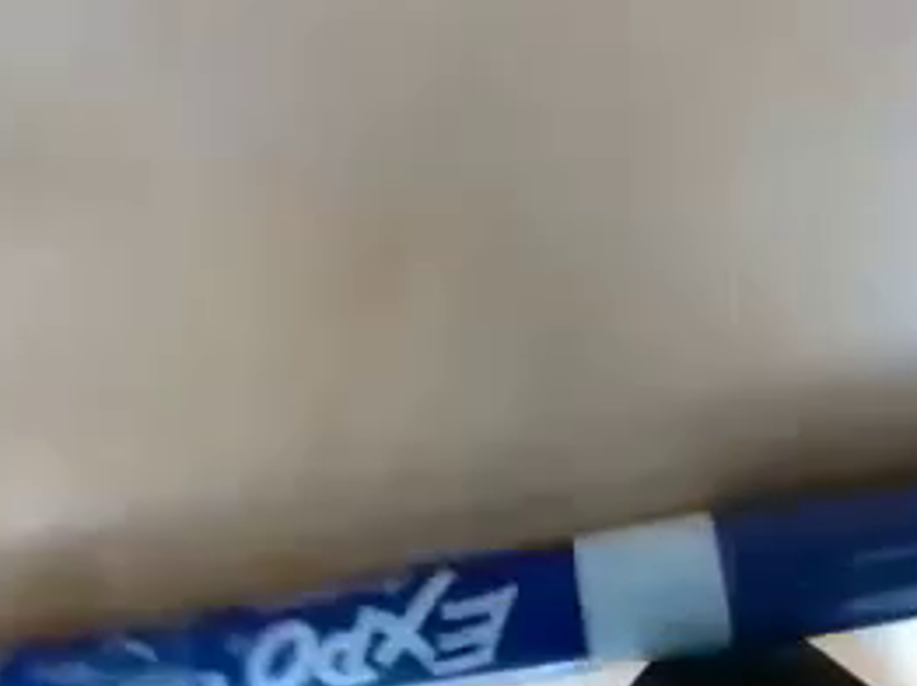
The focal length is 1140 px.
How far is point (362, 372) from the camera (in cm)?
9.3
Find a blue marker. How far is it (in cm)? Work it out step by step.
Location: (778, 572)
Endpoints: (461, 558), (483, 682)
Size in pixels = √((483 - 461)² + (682 - 558)²) = 126 px
True size ≈ 1.1 cm
Distance = focal length · true size / size in pixels = 1140 · 1.1 / 126 = 10.0 cm
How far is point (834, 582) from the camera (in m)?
0.093
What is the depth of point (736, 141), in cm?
8.4
